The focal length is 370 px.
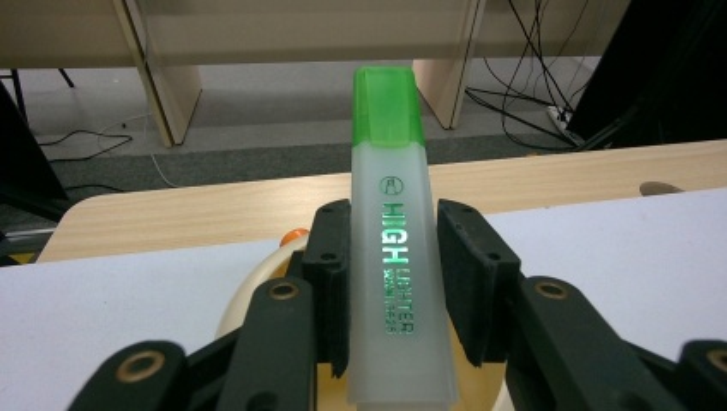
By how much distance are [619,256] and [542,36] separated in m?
1.46

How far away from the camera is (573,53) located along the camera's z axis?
151.2 centimetres

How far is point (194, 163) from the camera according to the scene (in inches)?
56.97

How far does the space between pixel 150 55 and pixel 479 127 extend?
1.35 m

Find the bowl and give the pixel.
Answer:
(247, 297)

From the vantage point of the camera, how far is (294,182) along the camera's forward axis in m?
0.36

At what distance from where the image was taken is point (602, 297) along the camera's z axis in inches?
9.69

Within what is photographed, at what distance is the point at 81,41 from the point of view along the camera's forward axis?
1.26 metres

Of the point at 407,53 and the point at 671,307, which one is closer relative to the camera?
the point at 671,307

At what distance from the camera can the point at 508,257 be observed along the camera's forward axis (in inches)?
2.91

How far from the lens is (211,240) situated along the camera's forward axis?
0.984ft

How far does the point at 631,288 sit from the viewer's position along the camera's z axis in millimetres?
252

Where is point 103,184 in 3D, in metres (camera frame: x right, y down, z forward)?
(-0.939, -0.079, 1.334)

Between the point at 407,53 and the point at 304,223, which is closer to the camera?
the point at 304,223

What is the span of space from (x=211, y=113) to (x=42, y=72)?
110.9cm

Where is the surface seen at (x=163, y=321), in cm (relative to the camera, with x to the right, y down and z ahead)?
(-11.9, 6.9, 22.1)

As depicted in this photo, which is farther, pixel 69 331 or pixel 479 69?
pixel 479 69

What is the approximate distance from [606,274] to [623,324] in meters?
0.04
